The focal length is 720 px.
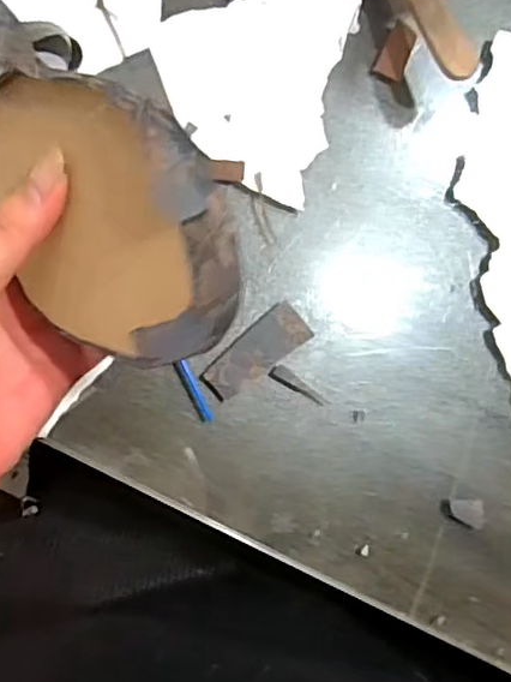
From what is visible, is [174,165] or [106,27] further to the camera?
[106,27]

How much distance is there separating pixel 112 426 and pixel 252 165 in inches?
6.05

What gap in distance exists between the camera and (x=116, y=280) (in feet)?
0.859

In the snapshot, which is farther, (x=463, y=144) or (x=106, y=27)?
(x=463, y=144)

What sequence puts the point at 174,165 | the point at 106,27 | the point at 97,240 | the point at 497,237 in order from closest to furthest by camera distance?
the point at 174,165, the point at 97,240, the point at 106,27, the point at 497,237

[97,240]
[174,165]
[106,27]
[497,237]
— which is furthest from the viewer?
[497,237]

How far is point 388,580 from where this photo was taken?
390 millimetres

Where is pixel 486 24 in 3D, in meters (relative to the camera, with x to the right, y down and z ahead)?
(0.127, -0.174, 0.412)

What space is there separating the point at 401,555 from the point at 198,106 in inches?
10.30

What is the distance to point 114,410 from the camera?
0.365 m

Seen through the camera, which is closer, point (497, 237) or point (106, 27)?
point (106, 27)

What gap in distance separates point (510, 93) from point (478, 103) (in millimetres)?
20

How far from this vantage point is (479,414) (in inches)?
15.84

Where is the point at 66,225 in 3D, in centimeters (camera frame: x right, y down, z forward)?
(-7.1, -4.3, 26.9)

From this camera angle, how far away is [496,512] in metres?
0.402

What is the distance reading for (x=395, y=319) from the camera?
1.301 feet

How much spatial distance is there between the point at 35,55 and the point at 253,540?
0.870 ft

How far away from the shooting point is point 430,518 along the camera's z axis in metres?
0.395

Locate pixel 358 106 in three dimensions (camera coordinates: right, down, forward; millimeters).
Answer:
(55, -126, 398)

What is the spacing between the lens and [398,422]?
15.58 inches

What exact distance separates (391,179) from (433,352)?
97 mm

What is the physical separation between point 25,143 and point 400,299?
214mm

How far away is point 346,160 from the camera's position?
0.395 m
